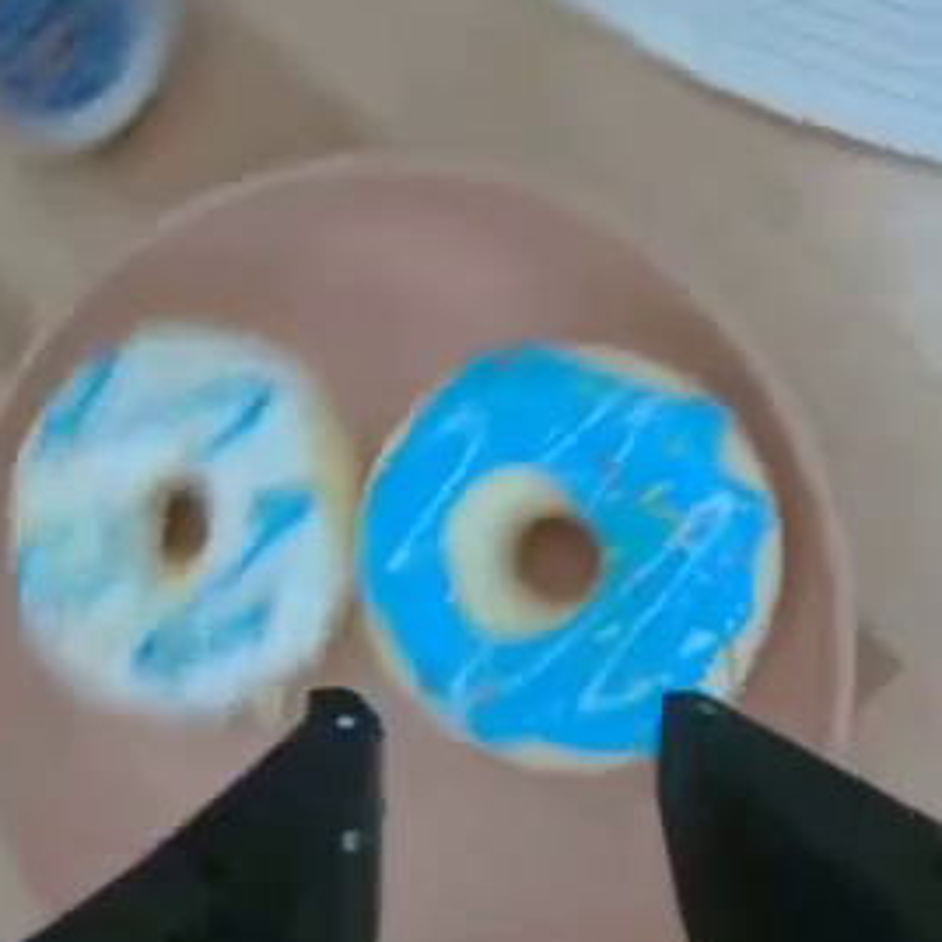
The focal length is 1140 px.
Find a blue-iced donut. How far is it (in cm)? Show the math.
Position in the image: (569, 597)
Edges: (358, 556), (779, 556)
Apparent size = 779 − 358 = 421 px
Actual size ≈ 7.7 cm
Distance from the camera = focal length × actual size / apparent size = 1140 × 7.7 / 421 = 20.9 cm
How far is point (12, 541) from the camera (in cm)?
26.2
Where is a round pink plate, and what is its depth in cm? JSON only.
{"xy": [523, 919], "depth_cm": 23.4}
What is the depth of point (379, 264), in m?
0.240
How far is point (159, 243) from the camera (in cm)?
24.8
